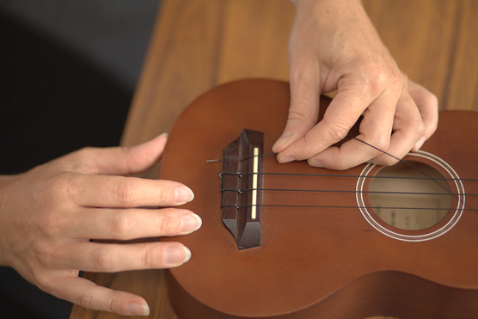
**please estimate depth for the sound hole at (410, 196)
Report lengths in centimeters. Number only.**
35.5

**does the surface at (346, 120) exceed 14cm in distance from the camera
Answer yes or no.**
yes

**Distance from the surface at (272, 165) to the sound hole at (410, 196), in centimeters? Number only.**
9.7

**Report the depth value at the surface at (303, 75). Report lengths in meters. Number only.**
0.348

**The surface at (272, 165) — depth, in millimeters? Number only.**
338

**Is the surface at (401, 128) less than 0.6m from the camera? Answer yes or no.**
yes

